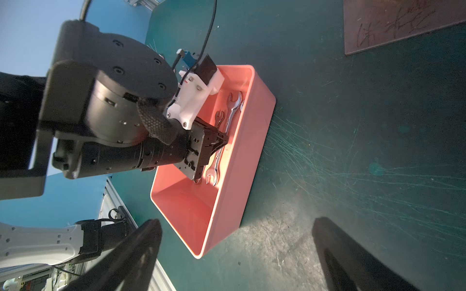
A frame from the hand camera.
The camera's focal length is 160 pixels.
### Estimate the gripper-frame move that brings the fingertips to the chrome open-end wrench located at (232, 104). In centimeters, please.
Left 0.2 cm, up 0.7 cm, forward 24.5 cm

